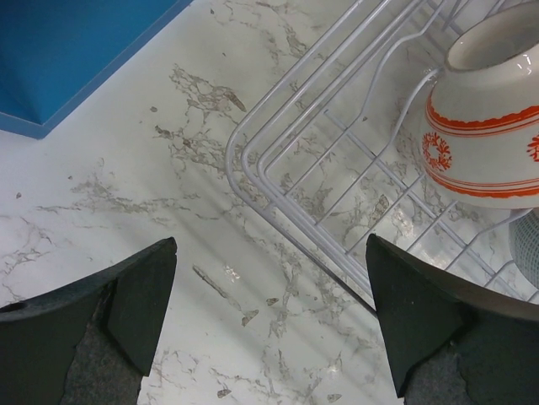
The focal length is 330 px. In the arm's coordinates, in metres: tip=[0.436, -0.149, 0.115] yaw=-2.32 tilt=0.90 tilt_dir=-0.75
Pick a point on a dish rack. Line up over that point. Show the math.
Dish rack: at (321, 159)
Where the gripper would land: (271, 231)
Error right in the image ≈ 0.037 m
Error up in the image ≈ 0.054 m
Image right, in the arm's axes = (cos(yaw), sin(yaw)) = (cos(-2.32), sin(-2.32)) = (-0.681, -0.732)
Image up, in the arm's axes = (-sin(yaw), cos(yaw)) = (0.732, -0.681)
Move = error right × image right + error up × image up = 0.037 × (-0.681, -0.732) + 0.054 × (0.732, -0.681) = (0.014, -0.064) m
Target = tip + move = (0.436, -0.149) + (0.014, -0.064) = (0.450, -0.213) m
Length of the move = √(0.014² + (-0.064)²) = 0.066 m
Lined up before the move (within 0.02 m)? 0.066 ≥ 0.02, so no
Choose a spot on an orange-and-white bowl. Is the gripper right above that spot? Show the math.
Orange-and-white bowl: at (480, 126)
Where the gripper would land: (271, 231)
Error right in the image ≈ 0.097 m
Error up in the image ≈ 0.054 m
Image right, in the arm's axes = (cos(yaw), sin(yaw)) = (cos(-2.32), sin(-2.32)) = (-0.681, -0.732)
Image up, in the arm's axes = (-sin(yaw), cos(yaw)) = (0.732, -0.681)
Move = error right × image right + error up × image up = 0.097 × (-0.681, -0.732) + 0.054 × (0.732, -0.681) = (-0.027, -0.108) m
Target = tip + move = (0.436, -0.149) + (-0.027, -0.108) = (0.409, -0.257) m
Length of the move = √((-0.027)² + (-0.108)²) = 0.111 m
Lined up (within 0.02 m)? 0.111 ≥ 0.02, so no
